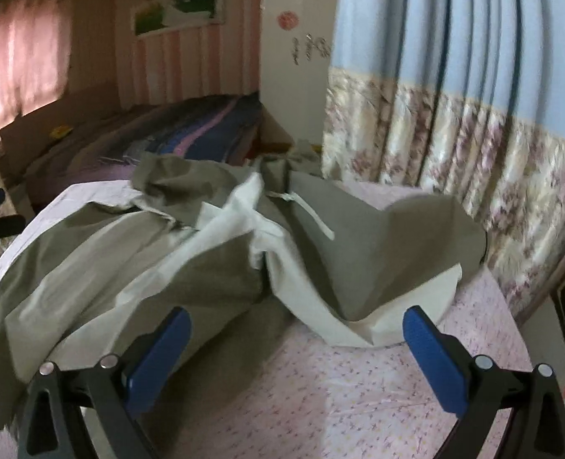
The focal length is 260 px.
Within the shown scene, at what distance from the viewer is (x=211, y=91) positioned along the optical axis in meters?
2.831

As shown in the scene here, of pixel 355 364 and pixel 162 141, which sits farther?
pixel 162 141

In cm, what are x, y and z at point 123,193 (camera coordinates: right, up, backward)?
(-37.4, 8.5, -51.9)

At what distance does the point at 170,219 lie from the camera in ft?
1.227

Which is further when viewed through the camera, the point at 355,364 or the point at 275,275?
the point at 275,275

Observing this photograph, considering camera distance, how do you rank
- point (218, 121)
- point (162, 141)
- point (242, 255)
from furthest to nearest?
point (218, 121) → point (162, 141) → point (242, 255)

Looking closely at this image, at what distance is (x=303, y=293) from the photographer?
25.6cm

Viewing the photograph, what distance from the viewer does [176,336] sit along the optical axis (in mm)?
90

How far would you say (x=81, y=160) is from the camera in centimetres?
135.1

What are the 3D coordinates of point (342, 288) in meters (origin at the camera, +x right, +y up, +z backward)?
(0.061, -0.061, -0.255)

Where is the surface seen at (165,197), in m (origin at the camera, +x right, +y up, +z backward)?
(-0.187, 0.051, -0.381)

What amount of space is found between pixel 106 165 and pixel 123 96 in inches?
94.04

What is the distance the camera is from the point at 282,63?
212.4 cm

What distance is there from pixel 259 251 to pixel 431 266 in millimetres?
202

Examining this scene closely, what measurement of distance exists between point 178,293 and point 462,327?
1.080 feet

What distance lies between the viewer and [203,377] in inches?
8.32

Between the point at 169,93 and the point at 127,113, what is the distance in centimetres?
65.3

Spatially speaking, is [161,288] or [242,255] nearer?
[161,288]

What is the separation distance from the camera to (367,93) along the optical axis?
42.2 centimetres

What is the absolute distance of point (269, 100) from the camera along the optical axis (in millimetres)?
2373

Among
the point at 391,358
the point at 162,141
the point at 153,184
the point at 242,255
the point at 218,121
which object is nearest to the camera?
the point at 391,358

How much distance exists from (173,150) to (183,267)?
125.5 cm

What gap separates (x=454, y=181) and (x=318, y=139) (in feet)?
7.330
